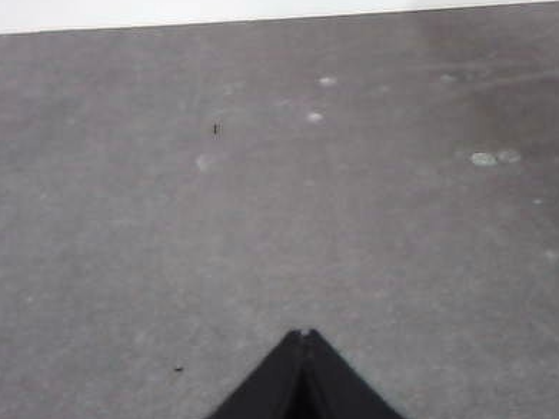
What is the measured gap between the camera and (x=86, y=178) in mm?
438

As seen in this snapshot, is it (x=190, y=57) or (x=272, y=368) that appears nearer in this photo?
(x=272, y=368)

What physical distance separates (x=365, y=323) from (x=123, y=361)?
111mm

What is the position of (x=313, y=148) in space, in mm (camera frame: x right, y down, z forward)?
(24, -43, 454)

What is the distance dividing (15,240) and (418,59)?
378 mm

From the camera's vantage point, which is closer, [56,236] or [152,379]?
[152,379]

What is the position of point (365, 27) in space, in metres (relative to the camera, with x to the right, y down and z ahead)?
(0.088, -0.187, 0.669)

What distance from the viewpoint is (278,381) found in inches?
4.15

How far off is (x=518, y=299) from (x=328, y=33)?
1.371 feet

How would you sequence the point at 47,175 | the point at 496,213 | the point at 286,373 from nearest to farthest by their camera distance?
1. the point at 286,373
2. the point at 496,213
3. the point at 47,175

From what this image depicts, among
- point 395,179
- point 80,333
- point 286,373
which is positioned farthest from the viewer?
point 395,179

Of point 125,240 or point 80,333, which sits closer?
point 80,333

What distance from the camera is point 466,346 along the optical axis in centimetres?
28.6

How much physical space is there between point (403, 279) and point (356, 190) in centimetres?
9.0

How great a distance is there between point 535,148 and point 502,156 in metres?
0.03

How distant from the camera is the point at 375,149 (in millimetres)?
447

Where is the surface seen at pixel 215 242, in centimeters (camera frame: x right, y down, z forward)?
(-3.6, 1.9, 36.6)

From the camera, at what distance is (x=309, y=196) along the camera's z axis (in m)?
0.40

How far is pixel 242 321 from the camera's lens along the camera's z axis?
1.017 ft

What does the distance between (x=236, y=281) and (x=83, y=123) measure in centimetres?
24.0

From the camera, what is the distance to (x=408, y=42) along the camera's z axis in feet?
2.05

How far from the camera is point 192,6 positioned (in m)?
0.70

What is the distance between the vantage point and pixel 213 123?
0.50m
